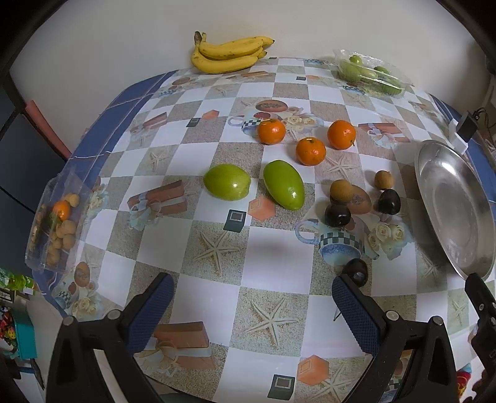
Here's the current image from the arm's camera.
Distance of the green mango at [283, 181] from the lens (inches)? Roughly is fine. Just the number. 7
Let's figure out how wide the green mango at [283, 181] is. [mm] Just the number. 35
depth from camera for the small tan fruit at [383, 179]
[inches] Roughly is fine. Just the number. 7
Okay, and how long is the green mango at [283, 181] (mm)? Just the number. 56
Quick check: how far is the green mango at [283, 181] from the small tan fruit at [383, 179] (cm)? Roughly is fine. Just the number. 12
